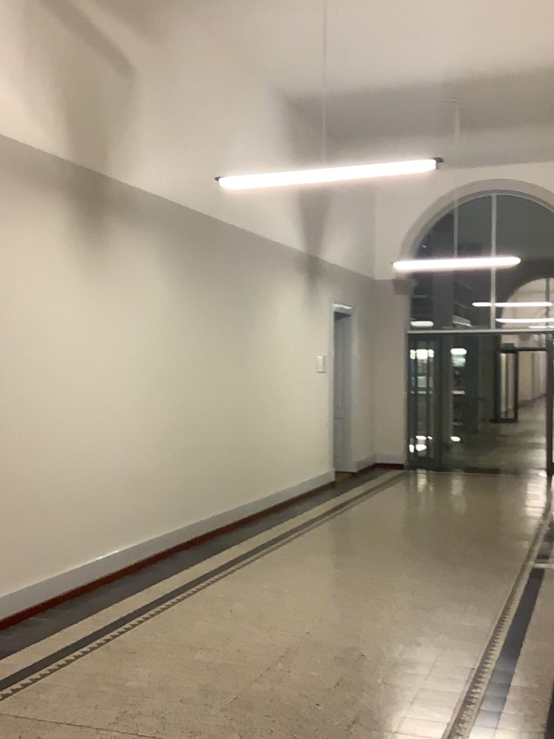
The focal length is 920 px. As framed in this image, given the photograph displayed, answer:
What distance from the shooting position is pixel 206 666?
185 inches

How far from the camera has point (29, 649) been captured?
195 inches

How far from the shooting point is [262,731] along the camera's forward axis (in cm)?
388

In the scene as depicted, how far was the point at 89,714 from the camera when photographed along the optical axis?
4.06 m

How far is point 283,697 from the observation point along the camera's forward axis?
4286 mm
